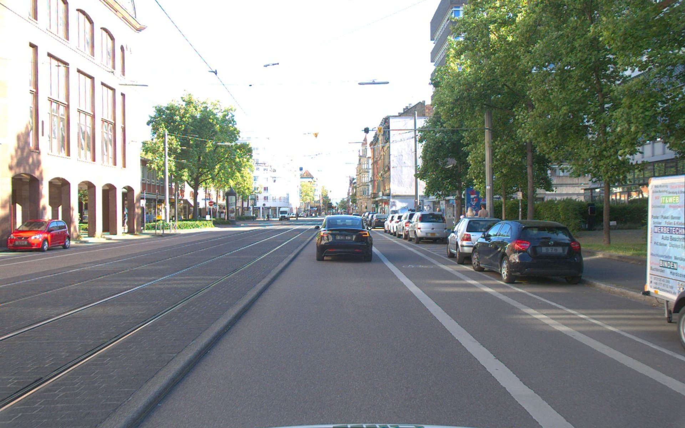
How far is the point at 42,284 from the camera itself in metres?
13.2

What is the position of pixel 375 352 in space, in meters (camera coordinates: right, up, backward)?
(0.32, -1.53, -6.55)

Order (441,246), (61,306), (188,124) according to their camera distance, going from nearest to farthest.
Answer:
1. (61,306)
2. (441,246)
3. (188,124)

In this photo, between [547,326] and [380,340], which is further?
[547,326]

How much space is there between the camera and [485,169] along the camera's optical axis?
109 feet

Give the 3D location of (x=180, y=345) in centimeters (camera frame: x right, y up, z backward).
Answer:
(-192, -146, -657)

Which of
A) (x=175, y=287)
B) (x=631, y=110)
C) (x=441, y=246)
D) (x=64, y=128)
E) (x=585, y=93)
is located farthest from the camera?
(x=64, y=128)

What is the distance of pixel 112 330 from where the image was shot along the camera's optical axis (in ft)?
25.2

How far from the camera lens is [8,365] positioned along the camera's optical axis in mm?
5883

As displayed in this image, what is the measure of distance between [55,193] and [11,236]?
11393mm

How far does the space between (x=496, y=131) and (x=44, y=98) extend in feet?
82.8

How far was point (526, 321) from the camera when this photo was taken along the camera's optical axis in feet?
28.7

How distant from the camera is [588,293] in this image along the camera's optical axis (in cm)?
1226

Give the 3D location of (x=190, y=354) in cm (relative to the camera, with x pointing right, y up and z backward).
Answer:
(-166, -145, -608)

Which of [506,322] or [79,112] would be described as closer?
[506,322]

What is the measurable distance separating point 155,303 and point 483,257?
29.8 feet

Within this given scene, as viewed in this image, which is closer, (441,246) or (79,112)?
(441,246)

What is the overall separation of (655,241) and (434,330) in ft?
10.8

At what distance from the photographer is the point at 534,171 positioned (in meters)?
33.9

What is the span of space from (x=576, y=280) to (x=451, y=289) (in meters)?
3.30

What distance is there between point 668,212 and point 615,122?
9.45m

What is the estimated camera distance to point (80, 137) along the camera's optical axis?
122ft

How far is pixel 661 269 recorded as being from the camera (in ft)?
25.8
